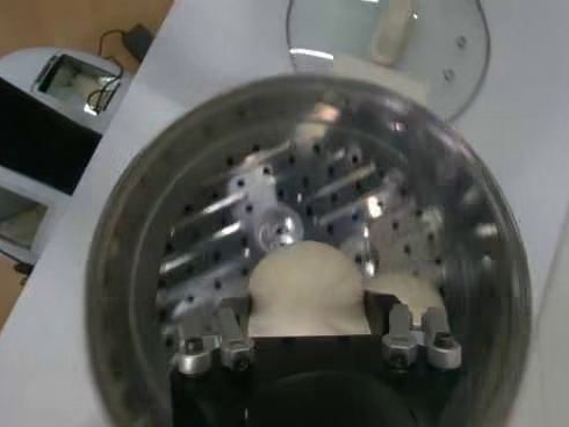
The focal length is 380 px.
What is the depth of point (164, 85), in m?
0.488
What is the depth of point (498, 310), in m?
0.273
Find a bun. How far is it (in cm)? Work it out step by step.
Position in the image: (299, 287)
Opposite edges: (250, 290), (363, 287)
Size in the image = √((363 − 250)² + (290 − 287)²) = 113 px
Real size ≈ 6.9 cm
Depth = focal length × real size / size in the image = 380 × 6.9 / 113 = 23.2 cm
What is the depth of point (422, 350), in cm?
15.9
